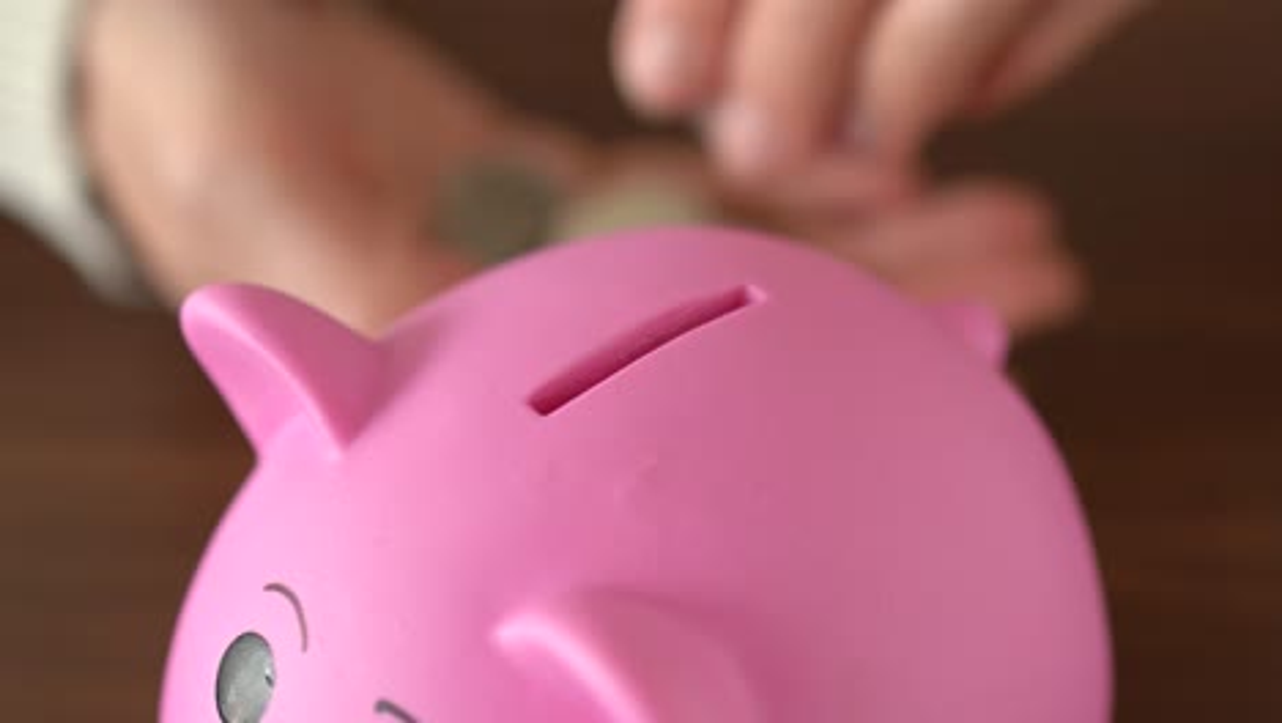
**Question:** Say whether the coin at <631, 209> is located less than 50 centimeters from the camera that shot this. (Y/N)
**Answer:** Y.

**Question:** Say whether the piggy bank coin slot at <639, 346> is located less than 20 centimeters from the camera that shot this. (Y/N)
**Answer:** N.

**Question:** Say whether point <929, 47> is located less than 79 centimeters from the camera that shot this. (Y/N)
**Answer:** Y.

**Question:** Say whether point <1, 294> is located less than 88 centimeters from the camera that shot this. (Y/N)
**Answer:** Y.

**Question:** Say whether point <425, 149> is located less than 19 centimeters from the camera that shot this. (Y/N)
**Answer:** N.

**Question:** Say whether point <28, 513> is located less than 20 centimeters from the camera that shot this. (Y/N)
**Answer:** N.

